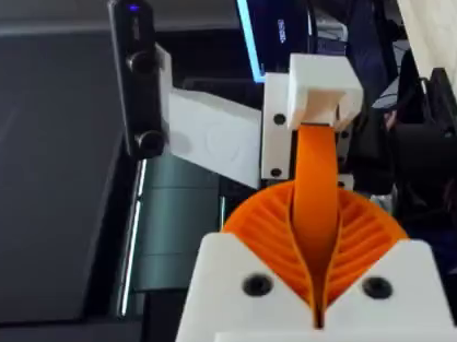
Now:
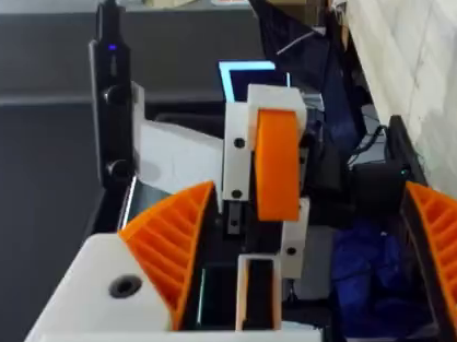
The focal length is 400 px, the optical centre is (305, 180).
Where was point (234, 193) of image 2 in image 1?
[273, 172]
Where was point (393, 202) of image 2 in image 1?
[435, 169]
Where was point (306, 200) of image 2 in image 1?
[350, 177]
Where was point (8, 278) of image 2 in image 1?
[41, 210]
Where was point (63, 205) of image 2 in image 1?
[86, 140]
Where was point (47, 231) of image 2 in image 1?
[73, 165]
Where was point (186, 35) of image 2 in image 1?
out of view
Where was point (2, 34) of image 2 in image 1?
out of view
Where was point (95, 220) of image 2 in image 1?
[118, 154]
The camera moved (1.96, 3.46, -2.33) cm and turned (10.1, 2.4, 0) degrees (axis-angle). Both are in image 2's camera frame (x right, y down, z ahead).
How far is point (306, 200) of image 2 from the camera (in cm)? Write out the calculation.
Match in image 1: (350, 177)
Lens distortion: small
Without the rotation = (350, 177) rotated by (-10.1, -2.4, 0) degrees = (334, 248)
Shift in y = 248 − 200 = 48 px
Pixels from centre = 248 − 180 = 68 px
Depth = (focal length × move down − pixels from centre × move ahead) / shift = (400 × 3.46 − 68 × (-2.33)) / 48 = (1384 − (-158.44)) / 48 = 1542.44 / 48 = 32.1 cm
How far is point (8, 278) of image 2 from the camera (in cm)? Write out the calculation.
Match in image 1: (41, 210)
Lens distortion: small
Without the rotation = (41, 210) rotated by (-10.1, -2.4, 0) degrees = (8, 285)
Shift in y = 285 − 278 = 7 px, too small to triangulate
Depth ≈ 249.9 cm
